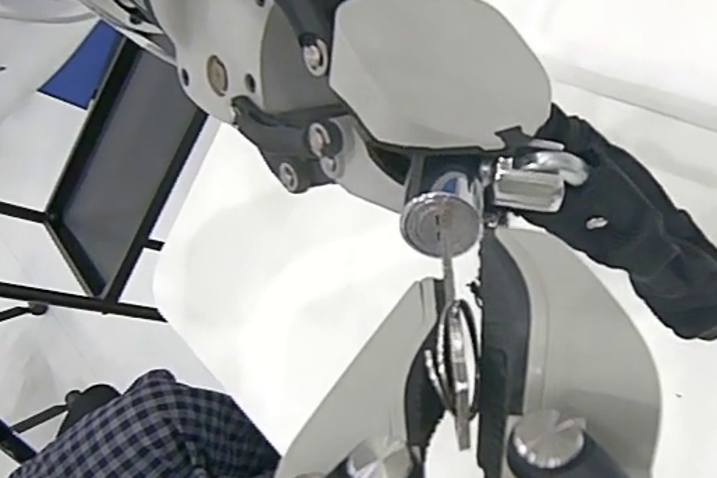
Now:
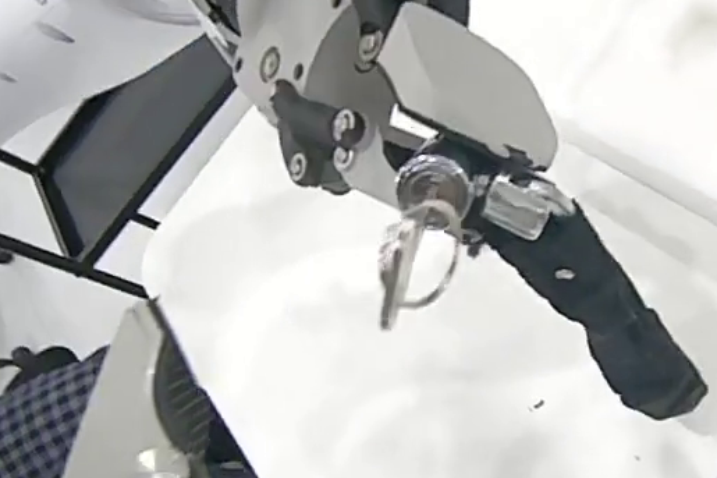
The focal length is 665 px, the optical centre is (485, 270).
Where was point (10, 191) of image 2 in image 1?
[30, 244]
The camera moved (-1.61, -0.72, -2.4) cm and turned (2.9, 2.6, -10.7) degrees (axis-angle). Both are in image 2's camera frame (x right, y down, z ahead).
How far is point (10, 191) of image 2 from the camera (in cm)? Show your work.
Same point in image 1: (30, 244)
Lens distortion: too large to triangulate
Depth ≈ 210.7 cm
